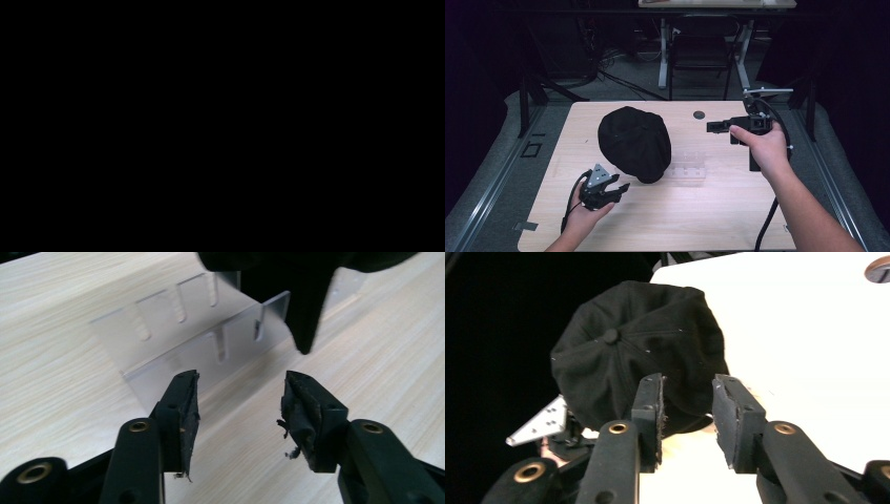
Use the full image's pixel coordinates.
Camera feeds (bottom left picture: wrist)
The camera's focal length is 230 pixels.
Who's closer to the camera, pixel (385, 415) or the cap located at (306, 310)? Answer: the cap located at (306, 310)
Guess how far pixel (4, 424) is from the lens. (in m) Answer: approximately 0.199 metres
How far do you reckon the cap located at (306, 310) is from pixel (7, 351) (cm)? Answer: approximately 30.8 centimetres
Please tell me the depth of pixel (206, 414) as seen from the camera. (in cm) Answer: approximately 20.3 centimetres
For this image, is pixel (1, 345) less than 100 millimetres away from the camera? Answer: no
